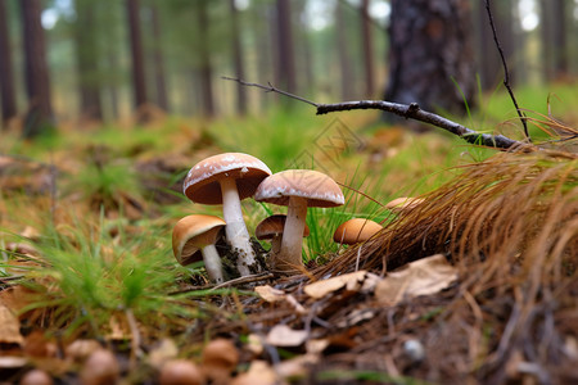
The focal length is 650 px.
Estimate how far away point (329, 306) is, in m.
0.467
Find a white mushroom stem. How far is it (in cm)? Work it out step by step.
Pixel: (236, 226)
Edges: (225, 179), (247, 275)
Size in the image = √((247 - 225)² + (275 - 179)²) = 98 px
Physical size ≈ 8.8 cm
Depth = focal length · physical size / size in the image = 650 · 8.8 / 98 = 58.4 cm
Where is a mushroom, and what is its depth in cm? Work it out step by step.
Pixel: (229, 194)
Edges: (218, 155), (248, 273)
Size in the image = √((248 - 218)² + (273 - 155)²) = 122 px
Physical size ≈ 10.9 cm
Depth = focal length · physical size / size in the image = 650 · 10.9 / 122 = 58.1 cm
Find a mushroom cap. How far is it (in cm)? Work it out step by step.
Pixel: (299, 188)
Edges: (258, 186), (341, 190)
Size in the image = √((341 - 258)² + (190 - 186)²) = 83 px
Physical size ≈ 6.8 cm
Depth = focal length · physical size / size in the image = 650 · 6.8 / 83 = 53.3 cm
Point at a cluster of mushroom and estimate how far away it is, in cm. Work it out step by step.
Pixel: (265, 189)
Edges: (177, 222), (378, 225)
Size in the image = √((378 - 177)² + (225 - 222)²) = 201 px
Physical size ≈ 17.6 cm
Depth = focal length · physical size / size in the image = 650 · 17.6 / 201 = 56.9 cm
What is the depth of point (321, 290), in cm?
48.0
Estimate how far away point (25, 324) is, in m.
0.500
